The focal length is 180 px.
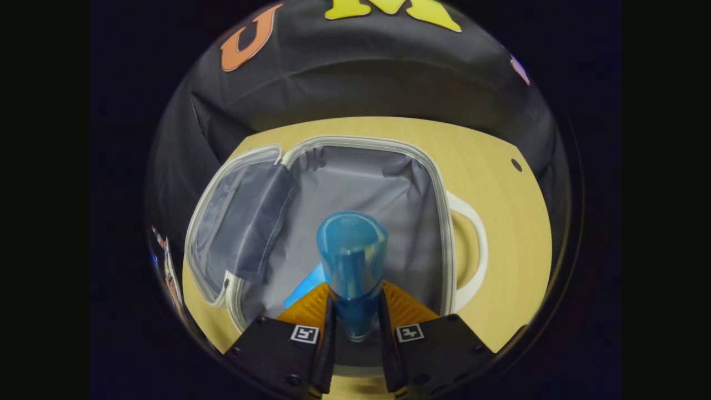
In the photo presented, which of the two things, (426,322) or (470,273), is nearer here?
(426,322)

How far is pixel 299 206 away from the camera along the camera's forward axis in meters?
0.265

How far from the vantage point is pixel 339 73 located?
1.166ft

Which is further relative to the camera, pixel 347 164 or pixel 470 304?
pixel 347 164

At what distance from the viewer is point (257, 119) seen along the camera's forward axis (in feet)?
1.788

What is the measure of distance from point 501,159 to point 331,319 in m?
0.496

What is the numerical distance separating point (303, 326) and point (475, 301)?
0.241 m

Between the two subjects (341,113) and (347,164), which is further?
(341,113)

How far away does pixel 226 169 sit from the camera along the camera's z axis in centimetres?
35.2

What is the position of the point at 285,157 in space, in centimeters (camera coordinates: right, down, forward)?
(-10.7, -7.6, 23.5)

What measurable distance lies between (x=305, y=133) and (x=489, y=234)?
539mm

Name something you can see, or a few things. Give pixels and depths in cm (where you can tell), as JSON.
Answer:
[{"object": "suitcase", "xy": [366, 188], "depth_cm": 28.2}, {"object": "blue bottle", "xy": [351, 261]}]

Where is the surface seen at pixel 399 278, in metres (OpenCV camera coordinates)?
(0.055, 0.110, 0.199)

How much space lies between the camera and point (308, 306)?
0.093 metres

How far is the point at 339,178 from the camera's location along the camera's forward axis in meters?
0.294

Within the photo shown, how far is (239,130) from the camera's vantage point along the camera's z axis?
0.591m

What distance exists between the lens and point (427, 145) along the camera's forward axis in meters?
0.363

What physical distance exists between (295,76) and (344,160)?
0.416 m
